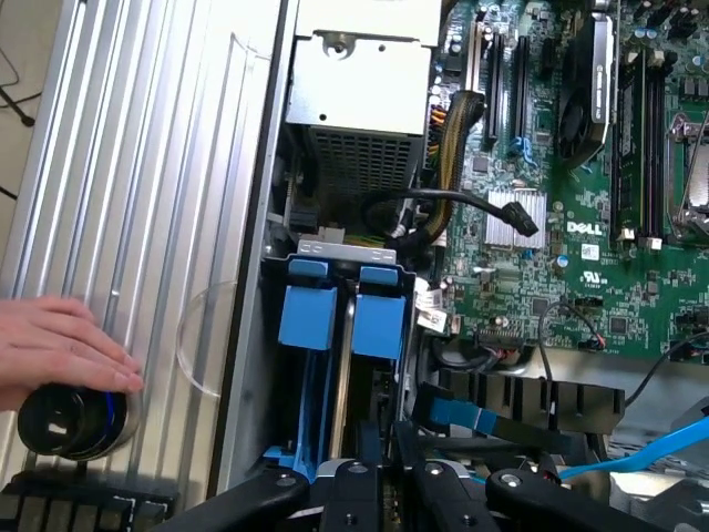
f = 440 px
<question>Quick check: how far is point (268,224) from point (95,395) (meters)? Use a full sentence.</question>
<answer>Measured point to point, point (268,224) and point (95,395) are 0.212 meters apart.</answer>
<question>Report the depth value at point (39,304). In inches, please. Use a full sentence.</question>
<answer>In camera coordinates, point (39,304) has a depth of 12.3 inches.</answer>
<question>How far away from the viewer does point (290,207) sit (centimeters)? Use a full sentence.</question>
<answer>The camera is separated from point (290,207) by 21.8 centimeters.</answer>
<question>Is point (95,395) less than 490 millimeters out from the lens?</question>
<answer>yes</answer>
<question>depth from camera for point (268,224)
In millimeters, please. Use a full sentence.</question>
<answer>The range from the camera to point (268,224) is 199 millimeters.</answer>
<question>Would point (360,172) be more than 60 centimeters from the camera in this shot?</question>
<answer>no</answer>
